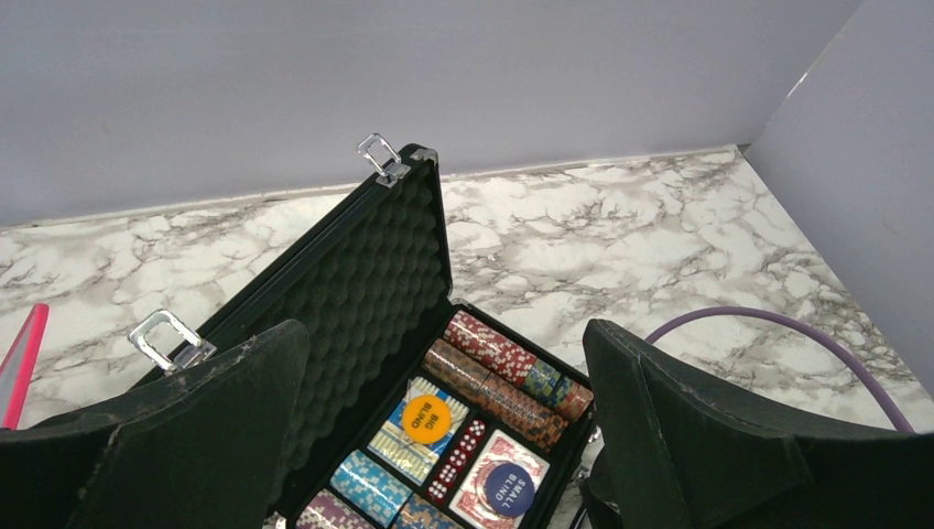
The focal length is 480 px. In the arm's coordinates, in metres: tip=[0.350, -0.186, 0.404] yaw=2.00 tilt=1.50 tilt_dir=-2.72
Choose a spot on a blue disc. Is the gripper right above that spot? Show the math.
Blue disc: at (507, 487)
Going straight down, the gripper lands at: (405, 522)
Offset right in the image ≈ 0.094 m
Offset up in the image ≈ 0.026 m
Image right, in the arm's axes = (cos(yaw), sin(yaw)) = (cos(2.00), sin(2.00)) = (-0.416, 0.909)
Image up, in the arm's axes = (-sin(yaw), cos(yaw)) = (-0.909, -0.416)
Move = offset right × image right + offset up × image up = 0.094 × (-0.416, 0.909) + 0.026 × (-0.909, -0.416) = (-0.063, 0.075) m
New position = tip + move = (0.350, -0.186) + (-0.063, 0.075) = (0.287, -0.111) m
Distance to move = √((-0.063)² + 0.075²) = 0.098 m
Lined up (within 0.02 m)? 0.098 ≥ 0.02, so no
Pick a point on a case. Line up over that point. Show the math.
Case: at (358, 281)
Going straight down, the gripper lands at: (405, 522)
Offset right in the image ≈ -0.057 m
Offset up in the image ≈ 0.159 m
Image right, in the arm's axes = (cos(yaw), sin(yaw)) = (cos(2.00), sin(2.00)) = (-0.416, 0.909)
Image up, in the arm's axes = (-sin(yaw), cos(yaw)) = (-0.909, -0.416)
Move = offset right × image right + offset up × image up = -0.057 × (-0.416, 0.909) + 0.159 × (-0.909, -0.416) = (-0.121, -0.118) m
New position = tip + move = (0.350, -0.186) + (-0.121, -0.118) = (0.229, -0.304) m
Distance to move = √((-0.121)² + (-0.118)²) = 0.169 m
Already lined up (within 0.02 m)? 0.169 ≥ 0.02, so no
